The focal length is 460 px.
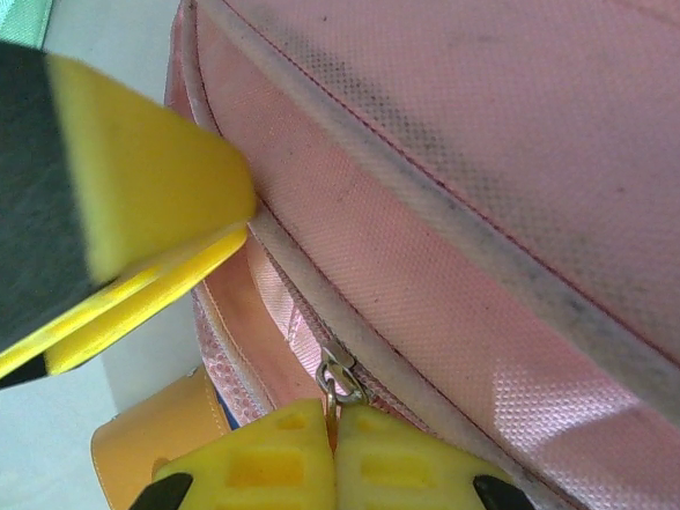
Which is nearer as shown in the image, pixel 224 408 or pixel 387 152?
pixel 387 152

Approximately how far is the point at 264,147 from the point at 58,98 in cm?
4.3

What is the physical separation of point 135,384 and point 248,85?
0.23m

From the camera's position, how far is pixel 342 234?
0.289ft

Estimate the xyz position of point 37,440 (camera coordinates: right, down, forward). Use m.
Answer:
(-0.220, 0.134, 0.319)

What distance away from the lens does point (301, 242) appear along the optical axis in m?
0.09

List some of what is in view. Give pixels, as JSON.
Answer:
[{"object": "student bag", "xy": [480, 215]}]

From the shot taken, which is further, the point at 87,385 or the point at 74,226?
the point at 87,385

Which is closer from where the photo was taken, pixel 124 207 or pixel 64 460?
pixel 124 207

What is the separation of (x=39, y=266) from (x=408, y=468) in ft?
0.20

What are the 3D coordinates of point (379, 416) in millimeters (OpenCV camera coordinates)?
(7, 29, 82)

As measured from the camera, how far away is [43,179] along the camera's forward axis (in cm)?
6.4

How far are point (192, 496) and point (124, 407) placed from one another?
25.6cm

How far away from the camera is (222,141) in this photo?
9.1 centimetres

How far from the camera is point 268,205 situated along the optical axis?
99 millimetres

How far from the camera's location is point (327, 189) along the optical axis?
9.0 centimetres

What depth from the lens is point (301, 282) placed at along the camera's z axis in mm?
92

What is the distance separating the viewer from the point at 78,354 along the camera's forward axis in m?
0.11
